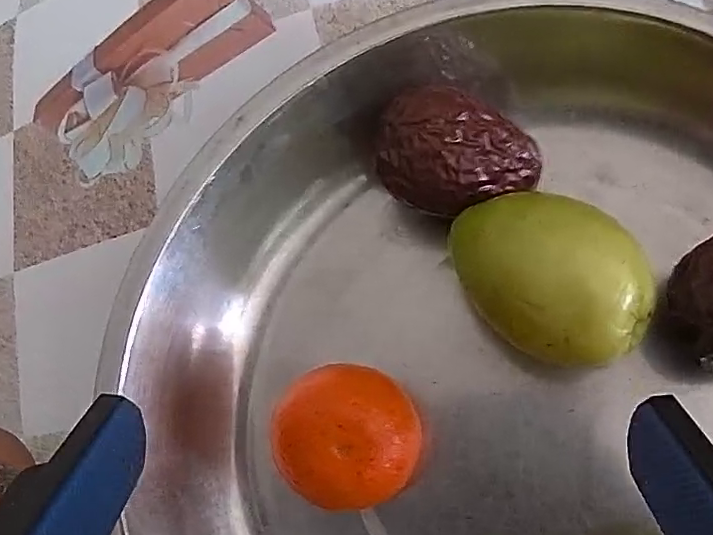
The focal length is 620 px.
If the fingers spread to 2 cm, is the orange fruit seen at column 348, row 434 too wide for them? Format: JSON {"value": true}
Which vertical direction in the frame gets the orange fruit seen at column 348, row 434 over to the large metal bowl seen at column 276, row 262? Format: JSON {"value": "up"}
